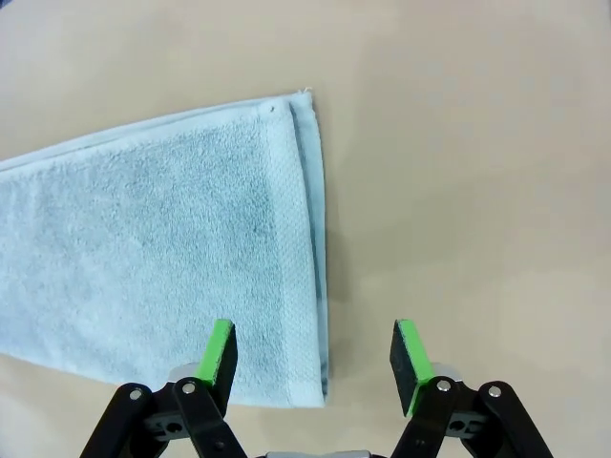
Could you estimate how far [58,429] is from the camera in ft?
0.836

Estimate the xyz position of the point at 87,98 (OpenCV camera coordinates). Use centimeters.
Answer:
(-13.9, -8.7, 17.6)

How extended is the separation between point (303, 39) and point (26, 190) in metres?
0.219

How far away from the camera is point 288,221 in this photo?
173mm

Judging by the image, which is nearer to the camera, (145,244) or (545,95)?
(545,95)

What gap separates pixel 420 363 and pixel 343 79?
0.132m

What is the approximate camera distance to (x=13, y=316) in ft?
0.733

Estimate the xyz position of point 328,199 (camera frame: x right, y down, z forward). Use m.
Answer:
(0.011, -0.018, 0.173)

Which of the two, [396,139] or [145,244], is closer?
[396,139]

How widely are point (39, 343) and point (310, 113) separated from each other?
0.280 metres

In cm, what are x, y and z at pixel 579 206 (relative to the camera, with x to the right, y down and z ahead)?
(15.7, -1.7, 15.4)

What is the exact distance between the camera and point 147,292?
0.195 m

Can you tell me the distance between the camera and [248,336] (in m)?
0.189

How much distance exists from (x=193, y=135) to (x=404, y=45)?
0.390 ft

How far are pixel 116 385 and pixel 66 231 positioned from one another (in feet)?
0.398

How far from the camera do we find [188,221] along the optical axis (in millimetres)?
182

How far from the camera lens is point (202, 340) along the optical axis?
197 mm

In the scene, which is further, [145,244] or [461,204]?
[145,244]

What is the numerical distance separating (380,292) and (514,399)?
104mm

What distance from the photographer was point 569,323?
169 millimetres

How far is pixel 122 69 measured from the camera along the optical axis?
170mm
